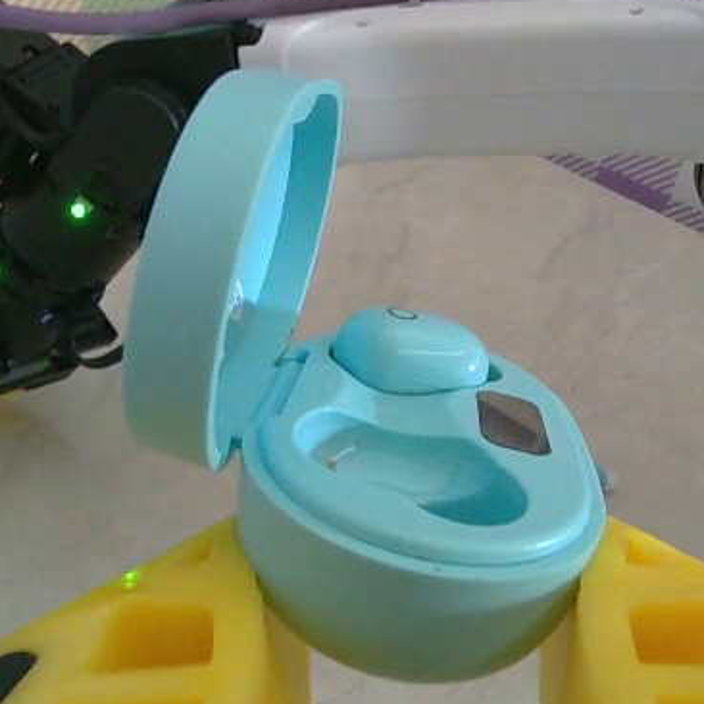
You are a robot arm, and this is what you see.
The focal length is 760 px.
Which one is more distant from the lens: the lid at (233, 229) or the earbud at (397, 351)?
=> The earbud
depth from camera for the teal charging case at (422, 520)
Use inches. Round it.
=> 3 in
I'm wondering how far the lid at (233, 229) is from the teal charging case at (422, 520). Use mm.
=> 30 mm
